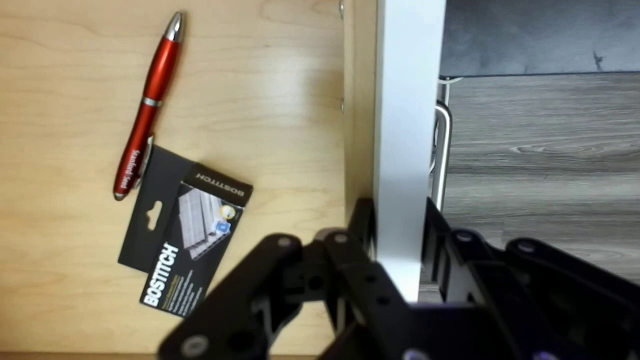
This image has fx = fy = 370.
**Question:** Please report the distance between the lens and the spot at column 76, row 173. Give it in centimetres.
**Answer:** ~26.1 centimeters.

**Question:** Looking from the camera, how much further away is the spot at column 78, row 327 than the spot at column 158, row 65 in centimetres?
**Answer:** ~10.6 centimeters.

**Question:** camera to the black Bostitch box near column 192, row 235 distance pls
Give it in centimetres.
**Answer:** ~23.8 centimeters.

